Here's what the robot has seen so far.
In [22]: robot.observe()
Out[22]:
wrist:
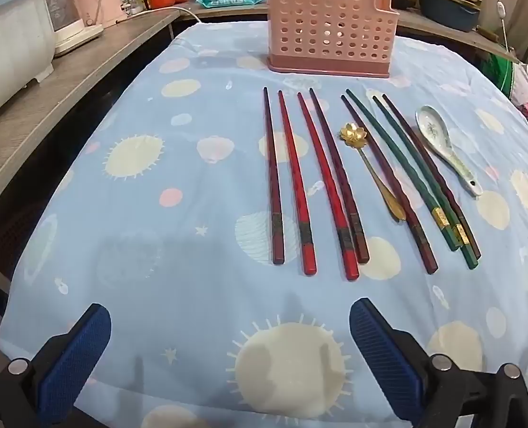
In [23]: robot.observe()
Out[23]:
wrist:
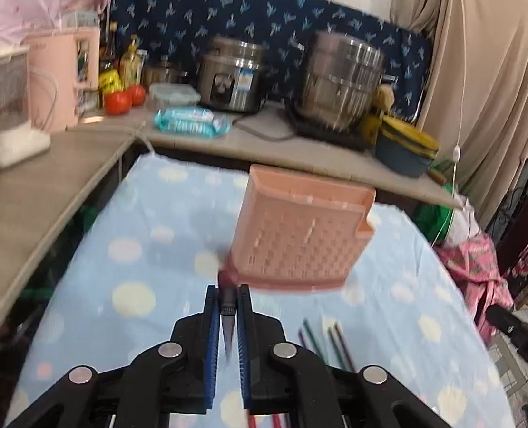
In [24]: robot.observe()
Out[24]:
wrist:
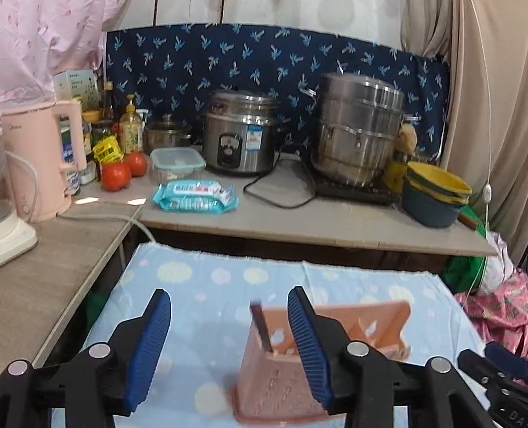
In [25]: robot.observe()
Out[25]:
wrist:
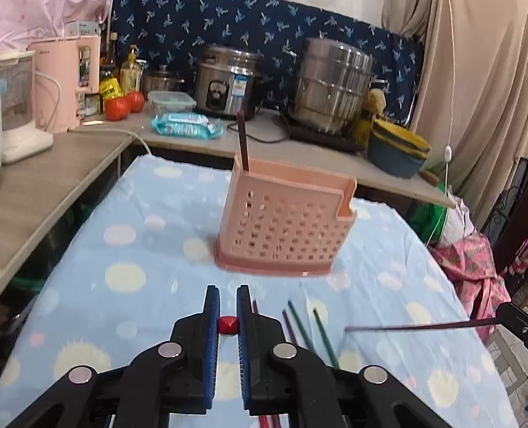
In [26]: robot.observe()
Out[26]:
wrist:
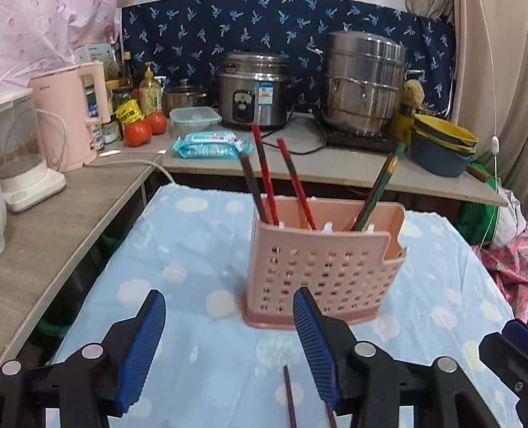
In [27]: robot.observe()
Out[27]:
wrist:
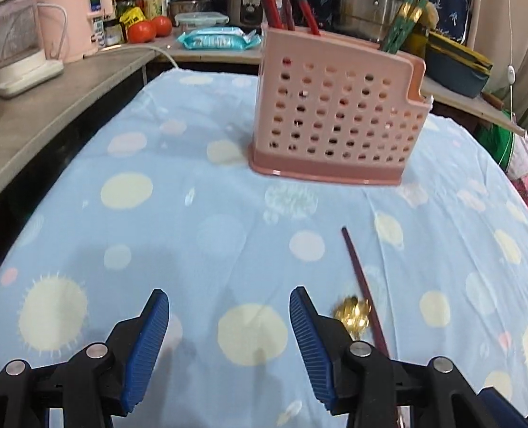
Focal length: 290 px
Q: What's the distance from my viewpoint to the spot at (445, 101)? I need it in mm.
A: 621
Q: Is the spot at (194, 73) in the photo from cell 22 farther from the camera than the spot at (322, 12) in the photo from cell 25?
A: nope
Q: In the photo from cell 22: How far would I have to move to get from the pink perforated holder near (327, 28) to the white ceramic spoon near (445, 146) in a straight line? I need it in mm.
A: 211
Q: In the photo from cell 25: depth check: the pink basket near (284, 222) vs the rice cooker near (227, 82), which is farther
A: rice cooker
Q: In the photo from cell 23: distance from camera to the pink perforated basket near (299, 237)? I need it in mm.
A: 351
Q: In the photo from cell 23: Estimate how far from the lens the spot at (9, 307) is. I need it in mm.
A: 210
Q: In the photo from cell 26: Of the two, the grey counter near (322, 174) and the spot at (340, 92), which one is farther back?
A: spot at (340, 92)
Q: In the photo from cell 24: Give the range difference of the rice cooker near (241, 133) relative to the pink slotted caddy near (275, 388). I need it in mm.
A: 604
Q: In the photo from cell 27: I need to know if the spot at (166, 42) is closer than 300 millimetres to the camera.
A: nope
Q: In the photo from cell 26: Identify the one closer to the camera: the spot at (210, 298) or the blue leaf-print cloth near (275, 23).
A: spot at (210, 298)
